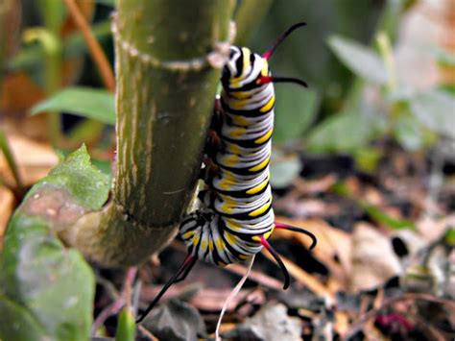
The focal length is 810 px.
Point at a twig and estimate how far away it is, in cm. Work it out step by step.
Location: (117, 301)
Endpoints: (92, 334), (136, 267)
Size in pixels = √((136 − 92)² + (334 − 267)²) = 80 px
Real size ≈ 1.7 cm
Distance from the camera = focal length × real size ÷ size in pixels = 810 × 1.7 ÷ 80 = 17.2 cm
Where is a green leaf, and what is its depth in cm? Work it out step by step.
Location: (81, 104)
Endpoints: (33, 107), (114, 106)
Size in pixels = √((114 − 33)² + (107 − 106)²) = 81 px
Real size ≈ 2.0 cm
Distance from the camera = focal length × real size ÷ size in pixels = 810 × 2.0 ÷ 81 = 20.0 cm
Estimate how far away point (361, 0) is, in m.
0.298
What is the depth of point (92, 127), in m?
0.280
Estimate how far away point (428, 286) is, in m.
0.192
